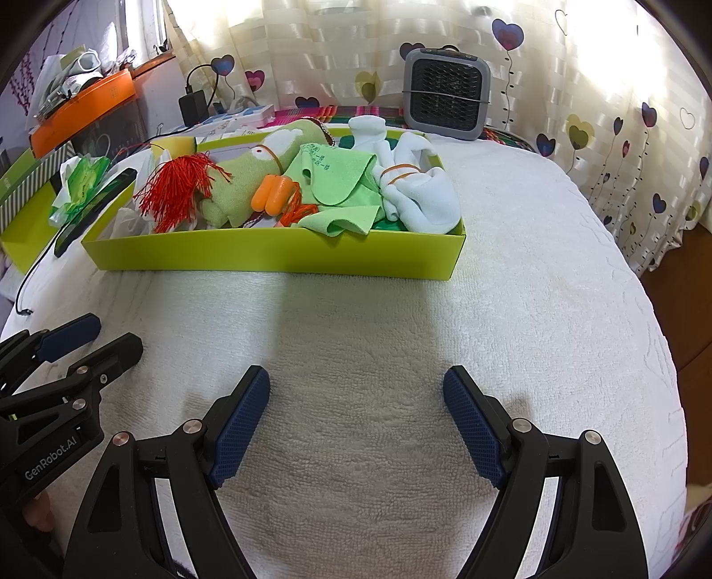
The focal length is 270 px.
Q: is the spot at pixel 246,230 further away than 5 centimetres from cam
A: yes
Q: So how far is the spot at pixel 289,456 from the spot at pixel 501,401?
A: 9.7 centimetres
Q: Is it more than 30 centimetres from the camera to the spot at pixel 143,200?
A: no
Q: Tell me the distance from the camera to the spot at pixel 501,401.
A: 10.8 centimetres
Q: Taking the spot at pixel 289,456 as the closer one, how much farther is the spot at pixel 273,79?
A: 28.7 centimetres
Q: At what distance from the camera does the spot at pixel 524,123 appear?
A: 36.4 centimetres
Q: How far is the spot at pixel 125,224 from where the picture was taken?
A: 16.1 centimetres
